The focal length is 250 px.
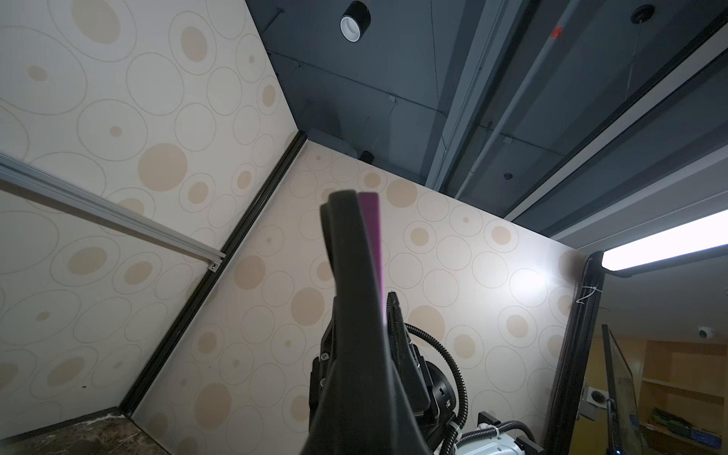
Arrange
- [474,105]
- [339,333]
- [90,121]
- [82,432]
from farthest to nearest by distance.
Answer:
[474,105]
[82,432]
[90,121]
[339,333]

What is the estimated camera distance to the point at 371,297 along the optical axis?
6.7cm

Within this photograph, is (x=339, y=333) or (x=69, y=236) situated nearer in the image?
(x=339, y=333)

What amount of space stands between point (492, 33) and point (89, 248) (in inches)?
96.84

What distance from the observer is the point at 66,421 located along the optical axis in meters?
0.574

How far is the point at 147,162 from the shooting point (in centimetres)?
53.2

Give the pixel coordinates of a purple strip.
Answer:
(372, 236)

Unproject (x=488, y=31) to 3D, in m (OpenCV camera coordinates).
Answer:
(0.936, -1.341, 1.862)

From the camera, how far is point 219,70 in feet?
1.955

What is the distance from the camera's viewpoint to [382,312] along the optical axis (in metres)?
0.065

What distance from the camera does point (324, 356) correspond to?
0.748 feet

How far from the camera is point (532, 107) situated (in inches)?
96.55

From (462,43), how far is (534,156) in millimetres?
1447

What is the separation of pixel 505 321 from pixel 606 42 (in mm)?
2291

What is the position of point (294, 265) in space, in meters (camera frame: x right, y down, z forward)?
(-0.212, 0.115, 0.819)

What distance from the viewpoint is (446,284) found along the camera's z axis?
76.2 centimetres

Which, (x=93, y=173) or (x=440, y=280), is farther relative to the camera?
(x=440, y=280)

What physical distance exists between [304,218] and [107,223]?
1.573ft
